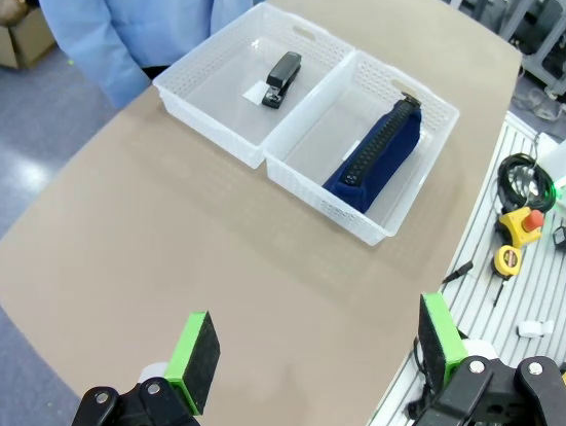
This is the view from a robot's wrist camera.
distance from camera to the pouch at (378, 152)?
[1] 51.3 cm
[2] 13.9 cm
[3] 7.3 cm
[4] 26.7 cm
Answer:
[1] 51.3 cm
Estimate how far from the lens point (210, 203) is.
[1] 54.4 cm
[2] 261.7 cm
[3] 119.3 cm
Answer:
[1] 54.4 cm
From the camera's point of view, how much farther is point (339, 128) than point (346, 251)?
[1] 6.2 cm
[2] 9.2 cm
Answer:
[2] 9.2 cm
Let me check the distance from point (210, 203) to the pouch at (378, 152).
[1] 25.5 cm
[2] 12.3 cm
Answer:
[1] 25.5 cm
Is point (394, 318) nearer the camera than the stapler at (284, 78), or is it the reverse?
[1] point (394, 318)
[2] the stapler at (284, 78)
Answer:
[1] point (394, 318)
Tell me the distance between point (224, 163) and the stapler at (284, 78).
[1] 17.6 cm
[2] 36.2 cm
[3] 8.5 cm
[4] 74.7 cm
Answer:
[1] 17.6 cm
